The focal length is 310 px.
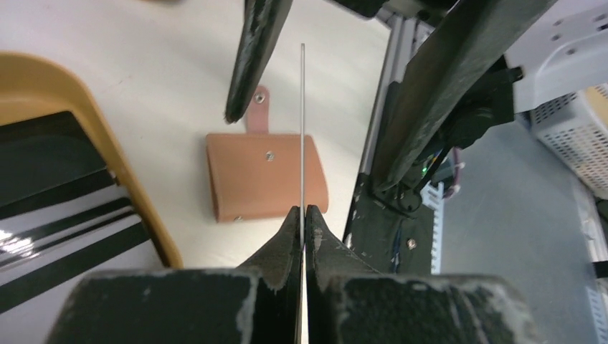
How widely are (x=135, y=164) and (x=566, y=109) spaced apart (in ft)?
2.318

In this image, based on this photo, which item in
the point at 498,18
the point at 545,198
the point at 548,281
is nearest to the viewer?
the point at 498,18

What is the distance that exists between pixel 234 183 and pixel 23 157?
134mm

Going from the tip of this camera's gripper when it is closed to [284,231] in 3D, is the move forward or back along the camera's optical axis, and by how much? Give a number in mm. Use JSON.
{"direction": "back", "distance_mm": 43}

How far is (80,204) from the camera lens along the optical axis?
0.186 metres

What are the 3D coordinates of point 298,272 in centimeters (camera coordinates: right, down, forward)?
(-0.2, 2.4, 7.5)

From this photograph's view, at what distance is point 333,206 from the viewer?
312 mm

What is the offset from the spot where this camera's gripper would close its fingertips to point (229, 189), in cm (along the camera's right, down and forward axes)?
(-6.0, -0.6, 9.5)

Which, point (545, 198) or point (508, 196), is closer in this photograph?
point (508, 196)

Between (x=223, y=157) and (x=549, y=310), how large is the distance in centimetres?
48.5

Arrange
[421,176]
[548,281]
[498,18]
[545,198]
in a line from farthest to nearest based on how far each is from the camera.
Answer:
[545,198] → [548,281] → [421,176] → [498,18]

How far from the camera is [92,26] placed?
0.257 m

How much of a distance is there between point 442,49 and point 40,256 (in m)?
0.211

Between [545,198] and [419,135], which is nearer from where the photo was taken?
[419,135]

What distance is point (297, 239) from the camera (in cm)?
9.9

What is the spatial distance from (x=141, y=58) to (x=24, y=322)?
0.209 meters

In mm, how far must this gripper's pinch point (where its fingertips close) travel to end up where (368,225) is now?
189

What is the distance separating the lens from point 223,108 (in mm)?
290

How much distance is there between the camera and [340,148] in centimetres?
34.8

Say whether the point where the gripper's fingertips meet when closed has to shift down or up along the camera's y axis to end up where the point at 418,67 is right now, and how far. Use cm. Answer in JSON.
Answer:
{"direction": "up", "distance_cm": 6.0}

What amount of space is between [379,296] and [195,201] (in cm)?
23.4

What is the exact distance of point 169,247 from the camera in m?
0.187

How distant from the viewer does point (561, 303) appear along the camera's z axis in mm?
449

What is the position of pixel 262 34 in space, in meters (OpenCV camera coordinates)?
(-0.014, -0.042, 0.094)

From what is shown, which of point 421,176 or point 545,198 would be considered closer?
point 421,176

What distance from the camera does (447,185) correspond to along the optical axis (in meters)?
0.419

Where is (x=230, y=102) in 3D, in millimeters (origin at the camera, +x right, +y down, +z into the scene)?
(-26, -23, 102)
